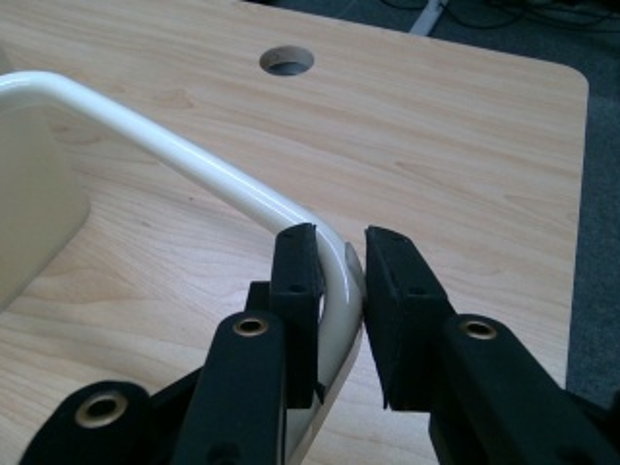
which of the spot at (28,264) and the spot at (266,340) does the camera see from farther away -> The spot at (28,264)
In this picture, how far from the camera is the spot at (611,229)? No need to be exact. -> 42 in
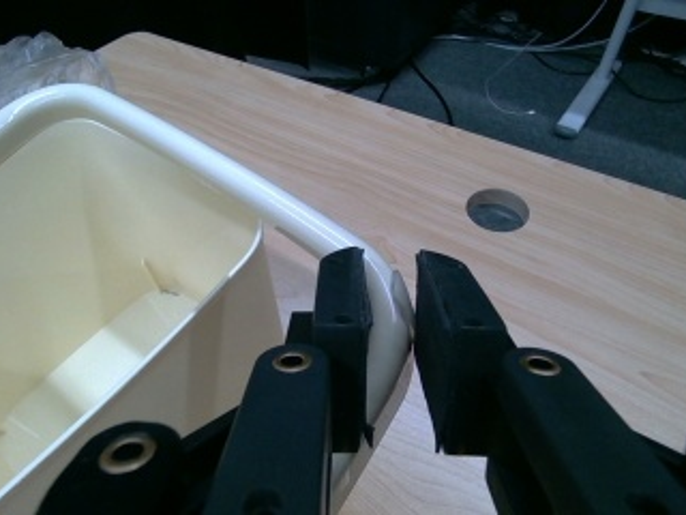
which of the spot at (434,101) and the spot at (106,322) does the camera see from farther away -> The spot at (434,101)
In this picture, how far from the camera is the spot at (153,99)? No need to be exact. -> 20 in
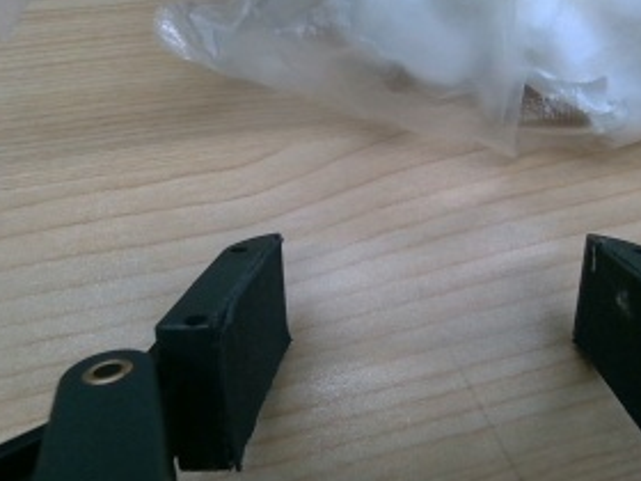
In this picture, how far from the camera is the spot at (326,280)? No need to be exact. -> 5 in
